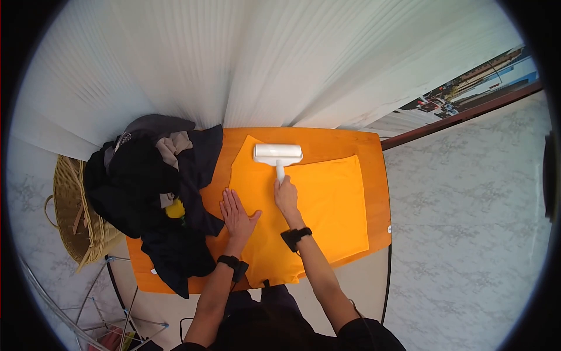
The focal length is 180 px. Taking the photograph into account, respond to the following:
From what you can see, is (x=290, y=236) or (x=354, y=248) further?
(x=354, y=248)

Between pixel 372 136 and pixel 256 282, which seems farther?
pixel 372 136

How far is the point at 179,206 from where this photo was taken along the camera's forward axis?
1.538 feet

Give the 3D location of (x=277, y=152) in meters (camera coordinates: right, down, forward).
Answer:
(-0.018, -0.082, 0.613)

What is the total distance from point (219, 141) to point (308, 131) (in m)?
0.351

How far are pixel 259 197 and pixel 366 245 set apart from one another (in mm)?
533

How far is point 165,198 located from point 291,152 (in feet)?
1.431

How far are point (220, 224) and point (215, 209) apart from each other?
5.2 centimetres

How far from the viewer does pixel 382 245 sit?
29.68 inches

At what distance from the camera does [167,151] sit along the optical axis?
41.2 centimetres

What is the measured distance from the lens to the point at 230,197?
0.575 meters

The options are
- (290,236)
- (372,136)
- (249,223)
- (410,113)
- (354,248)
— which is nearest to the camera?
(290,236)

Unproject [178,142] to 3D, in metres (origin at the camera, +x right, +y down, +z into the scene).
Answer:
(-0.326, -0.107, 0.488)

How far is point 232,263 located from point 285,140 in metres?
0.466

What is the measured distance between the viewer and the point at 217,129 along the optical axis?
1.956 ft

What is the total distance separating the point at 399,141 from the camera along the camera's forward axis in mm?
1325

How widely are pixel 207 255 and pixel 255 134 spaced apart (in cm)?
45.3

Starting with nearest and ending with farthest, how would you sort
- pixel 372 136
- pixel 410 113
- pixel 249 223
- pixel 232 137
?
pixel 249 223
pixel 232 137
pixel 372 136
pixel 410 113

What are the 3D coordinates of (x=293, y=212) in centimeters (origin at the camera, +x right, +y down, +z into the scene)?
(2.8, 10.2, 49.2)

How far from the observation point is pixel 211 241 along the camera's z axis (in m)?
0.547

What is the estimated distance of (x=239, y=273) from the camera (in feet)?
1.499

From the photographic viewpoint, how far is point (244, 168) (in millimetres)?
612
